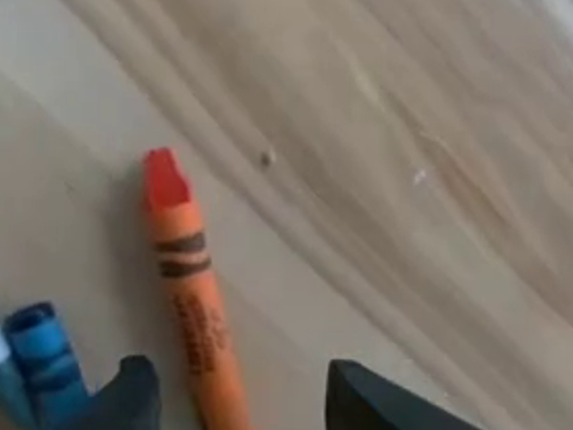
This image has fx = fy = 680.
Prompt: Range to the blue crayon at (42, 360)?
Response: 10.4 cm

Prompt: Range to the surface at (522, 379)?
Response: 14.0 cm

Prompt: Range to the surface at (111, 260)?
Response: 11.3 cm

Prompt: Range to the surface at (472, 173)?
Response: 13.2 cm

